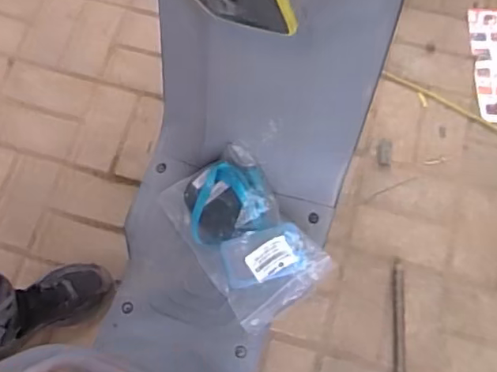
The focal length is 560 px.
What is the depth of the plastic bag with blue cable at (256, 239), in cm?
78.7
